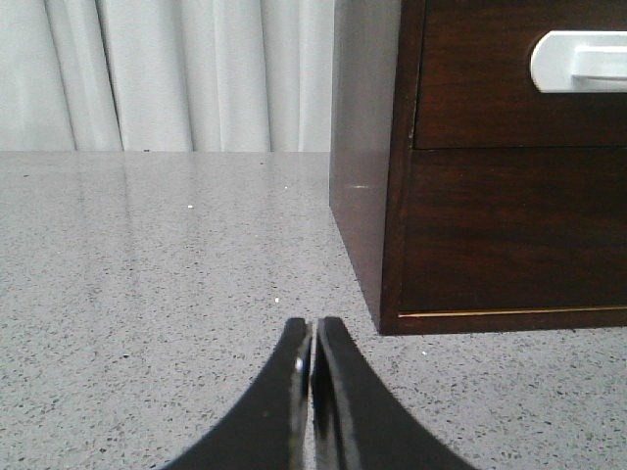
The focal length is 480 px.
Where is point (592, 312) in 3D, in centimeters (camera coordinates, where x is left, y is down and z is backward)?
(-17.3, 6.1, -30.3)

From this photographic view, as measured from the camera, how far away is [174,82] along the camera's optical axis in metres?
0.715

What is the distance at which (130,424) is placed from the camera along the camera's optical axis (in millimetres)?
230

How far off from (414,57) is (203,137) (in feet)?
1.841

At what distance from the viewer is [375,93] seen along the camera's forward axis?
0.285 metres

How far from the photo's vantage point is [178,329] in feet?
0.994

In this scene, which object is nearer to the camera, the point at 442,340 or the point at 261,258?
the point at 442,340

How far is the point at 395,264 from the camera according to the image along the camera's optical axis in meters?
0.280

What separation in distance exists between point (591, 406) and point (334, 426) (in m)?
0.225

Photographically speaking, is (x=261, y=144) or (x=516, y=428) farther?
(x=261, y=144)

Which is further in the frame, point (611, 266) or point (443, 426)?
point (611, 266)

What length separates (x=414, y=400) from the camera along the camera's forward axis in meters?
0.246

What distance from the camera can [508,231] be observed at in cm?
27.9

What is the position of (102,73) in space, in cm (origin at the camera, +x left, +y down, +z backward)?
(30.9, -20.7, -71.2)

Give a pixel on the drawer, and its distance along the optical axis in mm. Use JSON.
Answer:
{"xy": [490, 79], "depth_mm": 248}

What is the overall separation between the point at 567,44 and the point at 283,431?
246mm

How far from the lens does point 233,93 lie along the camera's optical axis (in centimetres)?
72.0

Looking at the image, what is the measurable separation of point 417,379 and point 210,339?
124 millimetres
